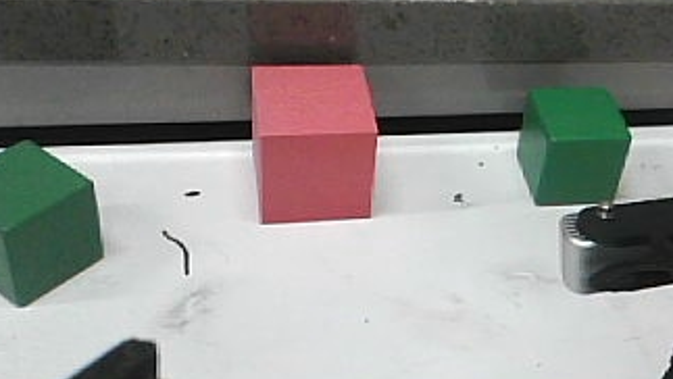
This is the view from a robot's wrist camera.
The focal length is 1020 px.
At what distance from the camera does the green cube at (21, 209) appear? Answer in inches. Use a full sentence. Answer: Measured from the camera, the green cube at (21, 209) is 18.1 inches away.
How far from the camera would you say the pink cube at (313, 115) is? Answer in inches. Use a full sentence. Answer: The pink cube at (313, 115) appears at a camera distance of 20.5 inches.
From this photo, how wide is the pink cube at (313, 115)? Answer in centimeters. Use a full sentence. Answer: A gripper closing on the pink cube at (313, 115) needs an opening of about 6.0 centimeters.
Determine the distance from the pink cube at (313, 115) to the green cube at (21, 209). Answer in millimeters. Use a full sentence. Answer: The segment joining the pink cube at (313, 115) and the green cube at (21, 209) has a length of 143 millimeters.
